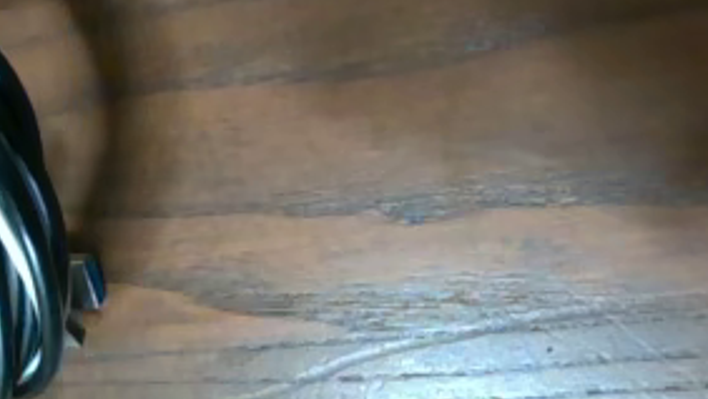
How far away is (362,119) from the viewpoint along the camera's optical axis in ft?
0.48

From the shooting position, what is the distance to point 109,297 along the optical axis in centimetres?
16.9

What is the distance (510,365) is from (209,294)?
2.31 inches

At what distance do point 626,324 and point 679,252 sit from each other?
0.047 ft

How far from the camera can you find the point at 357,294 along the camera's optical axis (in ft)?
0.50

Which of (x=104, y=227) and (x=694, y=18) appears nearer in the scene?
(x=694, y=18)

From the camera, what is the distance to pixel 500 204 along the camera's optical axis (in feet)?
0.47

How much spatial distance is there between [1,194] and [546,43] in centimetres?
9.1

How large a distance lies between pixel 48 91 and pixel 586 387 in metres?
0.12

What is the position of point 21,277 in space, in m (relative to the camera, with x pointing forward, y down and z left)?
(0.133, 0.013, 0.057)

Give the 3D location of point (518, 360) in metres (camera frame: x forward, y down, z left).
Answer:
(0.146, 0.028, -0.028)

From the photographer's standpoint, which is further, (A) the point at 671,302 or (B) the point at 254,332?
(B) the point at 254,332

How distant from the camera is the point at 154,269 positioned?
16.4 cm

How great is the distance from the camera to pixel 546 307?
143 millimetres

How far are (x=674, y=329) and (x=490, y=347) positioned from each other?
0.094 ft

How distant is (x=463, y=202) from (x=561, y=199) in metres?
0.02

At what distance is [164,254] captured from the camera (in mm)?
163

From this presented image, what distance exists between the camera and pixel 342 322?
154mm

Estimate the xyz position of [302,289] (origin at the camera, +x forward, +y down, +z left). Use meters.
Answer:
(0.156, 0.017, 0.010)

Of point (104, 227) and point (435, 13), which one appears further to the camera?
point (104, 227)

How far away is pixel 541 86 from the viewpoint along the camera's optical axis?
0.451 feet
